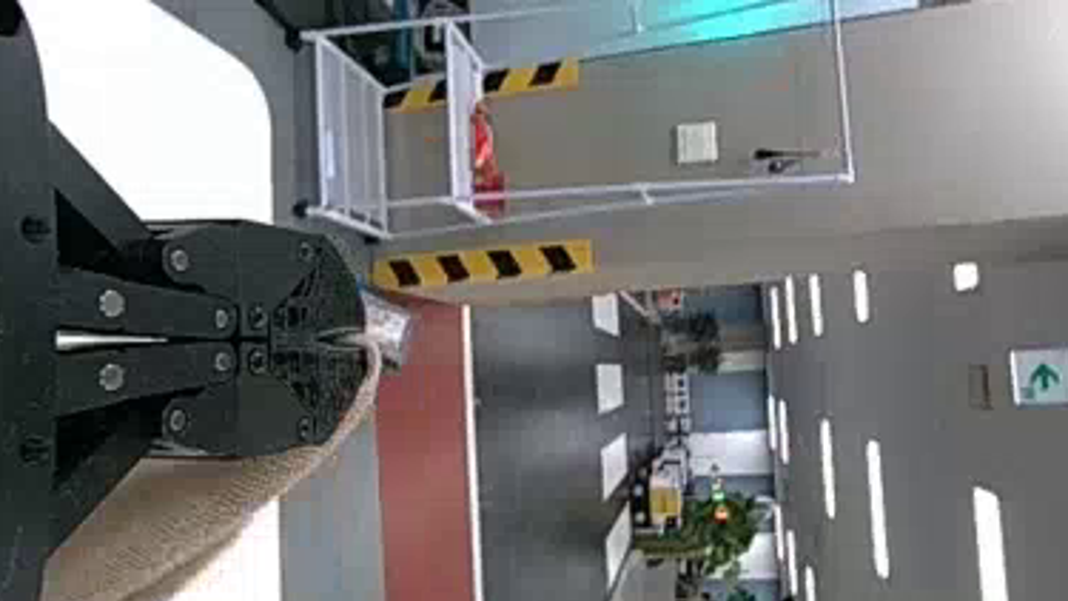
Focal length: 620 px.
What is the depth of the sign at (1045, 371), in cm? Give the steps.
Real size ≈ 23.7 cm
Endpoints: (1045, 348), (1045, 405)
Size in pixels = 405 - 348 = 57 px
Distance from the camera = focal length × real size / size in pixels = 620 × 23.7 / 57 = 257.8 cm
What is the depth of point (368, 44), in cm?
225.8
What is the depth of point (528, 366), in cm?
415.3
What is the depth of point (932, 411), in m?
4.350
